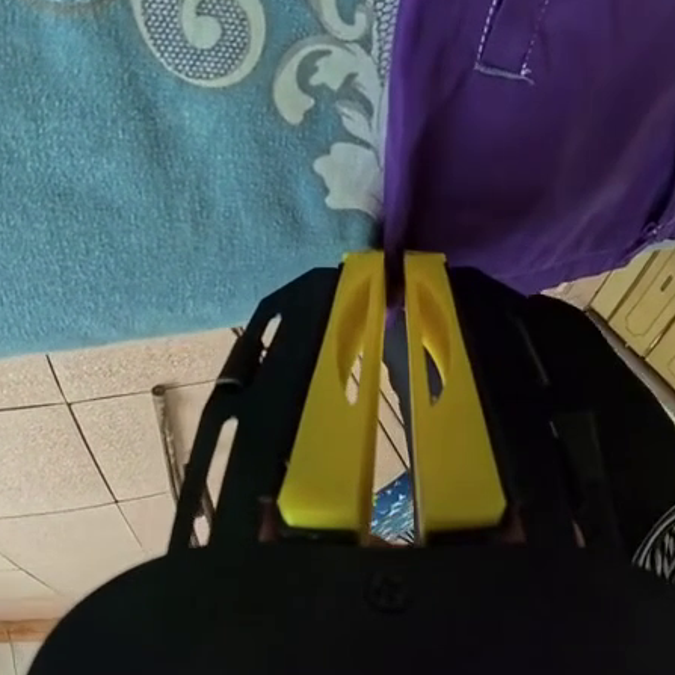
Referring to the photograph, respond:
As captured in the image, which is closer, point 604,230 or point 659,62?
point 659,62

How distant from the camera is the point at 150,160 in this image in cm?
14.1

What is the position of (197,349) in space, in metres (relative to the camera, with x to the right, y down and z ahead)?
(-0.411, 0.042, 1.217)

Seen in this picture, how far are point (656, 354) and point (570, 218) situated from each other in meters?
2.484

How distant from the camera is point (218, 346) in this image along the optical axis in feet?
4.049

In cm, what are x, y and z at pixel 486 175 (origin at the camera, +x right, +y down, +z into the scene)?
(8.2, -8.8, 21.2)

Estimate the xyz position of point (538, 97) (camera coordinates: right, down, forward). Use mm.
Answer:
(102, -122, 178)

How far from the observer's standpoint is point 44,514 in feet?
5.079

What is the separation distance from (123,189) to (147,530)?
2297 millimetres

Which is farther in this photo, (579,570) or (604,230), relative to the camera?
(604,230)

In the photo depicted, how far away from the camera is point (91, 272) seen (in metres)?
0.161

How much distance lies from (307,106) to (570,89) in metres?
0.149

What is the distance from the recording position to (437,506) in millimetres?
68

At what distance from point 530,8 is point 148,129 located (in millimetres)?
171

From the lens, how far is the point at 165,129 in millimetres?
136

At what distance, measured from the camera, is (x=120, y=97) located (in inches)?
4.70

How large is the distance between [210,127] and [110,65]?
0.044 m

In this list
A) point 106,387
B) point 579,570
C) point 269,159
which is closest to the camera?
point 579,570

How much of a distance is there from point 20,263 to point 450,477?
17.1 centimetres

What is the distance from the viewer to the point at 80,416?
1.217 meters

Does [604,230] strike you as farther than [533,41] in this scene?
Yes

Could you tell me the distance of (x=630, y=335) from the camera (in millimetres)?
2204

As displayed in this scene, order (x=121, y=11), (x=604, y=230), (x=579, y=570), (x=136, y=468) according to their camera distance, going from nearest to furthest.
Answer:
(x=579, y=570)
(x=121, y=11)
(x=604, y=230)
(x=136, y=468)
